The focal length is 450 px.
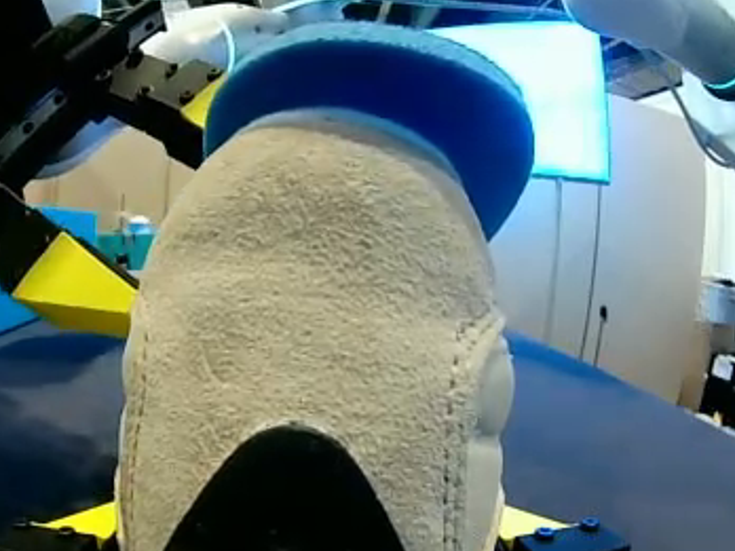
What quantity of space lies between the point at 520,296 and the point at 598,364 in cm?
67.1

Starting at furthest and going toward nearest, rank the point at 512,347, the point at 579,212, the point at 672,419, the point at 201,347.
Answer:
the point at 579,212
the point at 512,347
the point at 672,419
the point at 201,347

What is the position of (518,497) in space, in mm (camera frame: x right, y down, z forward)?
(72, 98, 179)

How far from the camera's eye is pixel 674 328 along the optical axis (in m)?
2.257

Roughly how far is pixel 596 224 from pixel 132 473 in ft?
8.406

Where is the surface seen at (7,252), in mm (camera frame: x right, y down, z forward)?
(-92, -9, 88)

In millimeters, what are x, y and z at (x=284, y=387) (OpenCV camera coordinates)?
(-11, 15, 57)

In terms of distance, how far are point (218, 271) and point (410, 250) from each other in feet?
0.094

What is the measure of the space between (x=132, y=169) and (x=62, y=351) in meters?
2.294

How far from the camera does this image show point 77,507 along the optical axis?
0.127 metres

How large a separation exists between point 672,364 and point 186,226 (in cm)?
298.5

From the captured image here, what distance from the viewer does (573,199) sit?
223.0 cm

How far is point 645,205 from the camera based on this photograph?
87.46 inches

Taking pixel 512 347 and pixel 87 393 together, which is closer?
pixel 87 393

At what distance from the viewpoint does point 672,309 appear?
2250mm

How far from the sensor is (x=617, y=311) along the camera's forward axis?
2.258 meters

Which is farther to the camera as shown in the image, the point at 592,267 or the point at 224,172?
the point at 592,267

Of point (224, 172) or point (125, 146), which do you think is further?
point (125, 146)

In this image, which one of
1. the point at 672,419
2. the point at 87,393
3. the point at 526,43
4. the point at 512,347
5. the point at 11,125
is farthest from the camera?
the point at 526,43

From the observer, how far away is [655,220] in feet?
7.290

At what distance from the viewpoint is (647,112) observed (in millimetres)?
2193

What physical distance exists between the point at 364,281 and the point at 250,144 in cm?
3.0

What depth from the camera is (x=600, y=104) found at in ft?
4.628
